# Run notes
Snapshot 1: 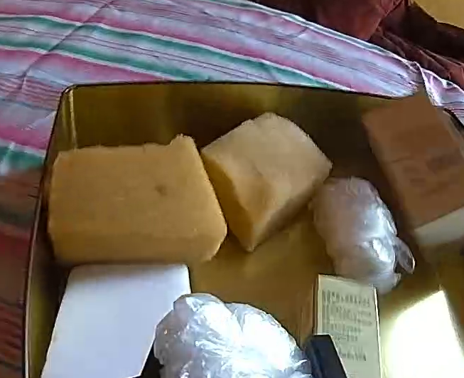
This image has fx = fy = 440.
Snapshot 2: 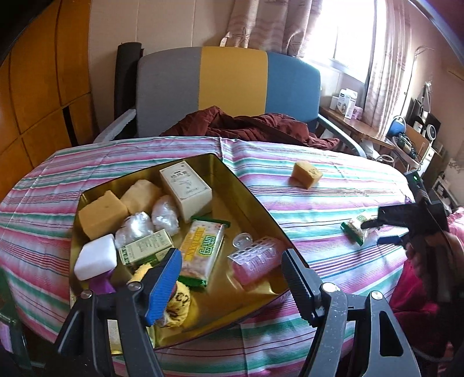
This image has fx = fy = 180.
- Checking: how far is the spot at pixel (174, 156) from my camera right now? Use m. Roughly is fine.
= 0.42
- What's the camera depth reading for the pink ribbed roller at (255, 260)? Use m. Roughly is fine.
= 0.19
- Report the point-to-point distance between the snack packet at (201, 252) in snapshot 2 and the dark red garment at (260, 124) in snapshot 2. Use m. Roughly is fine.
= 0.53
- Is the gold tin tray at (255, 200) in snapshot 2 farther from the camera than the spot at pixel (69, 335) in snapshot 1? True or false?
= True
